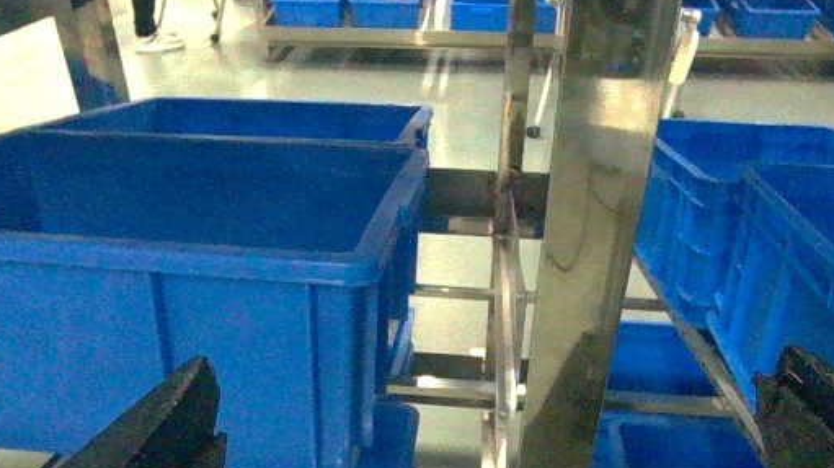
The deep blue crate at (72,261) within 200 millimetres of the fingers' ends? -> No
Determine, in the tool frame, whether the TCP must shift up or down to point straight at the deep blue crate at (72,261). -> Down
